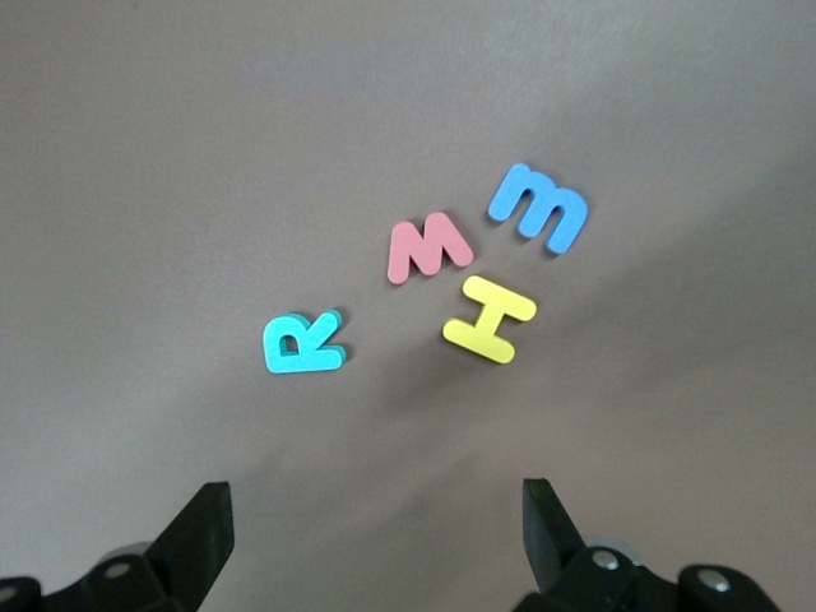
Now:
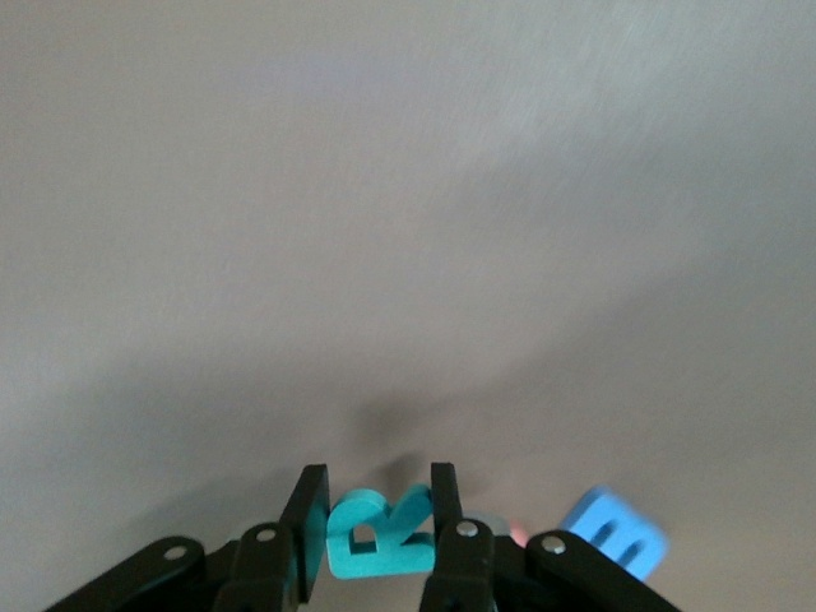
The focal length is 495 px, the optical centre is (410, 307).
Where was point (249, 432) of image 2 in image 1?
[190, 165]
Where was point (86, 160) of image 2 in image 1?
out of view
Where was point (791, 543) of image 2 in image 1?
[721, 193]
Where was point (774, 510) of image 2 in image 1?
[699, 161]
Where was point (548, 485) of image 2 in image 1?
[469, 170]
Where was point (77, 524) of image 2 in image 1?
[67, 275]
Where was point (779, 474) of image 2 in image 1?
[699, 122]
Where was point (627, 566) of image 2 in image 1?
[554, 232]
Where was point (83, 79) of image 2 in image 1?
out of view
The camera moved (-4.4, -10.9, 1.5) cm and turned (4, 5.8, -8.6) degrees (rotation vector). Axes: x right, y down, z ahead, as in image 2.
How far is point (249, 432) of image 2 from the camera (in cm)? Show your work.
In image 1: (190, 165)
Lens distortion: small
Corrected for the turn = (190, 165) rotated by (-4, -5.8, 8.6) degrees = (155, 160)
Shift in y = 160 - 432 = -272 px
Pixels from centre = 160 - 307 = -147 px
Depth = (focal length * move down - pixels from centre * move ahead) / shift = (495 * (-10.9) - (-147) * 1.5) / (-272) = (-5395.5 - (-220.5)) / (-272) = -5175 / (-272) = 19.0 cm
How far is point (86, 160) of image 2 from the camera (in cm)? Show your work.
In image 1: out of view, so can't triangulate
Depth ≈ 17.7 cm
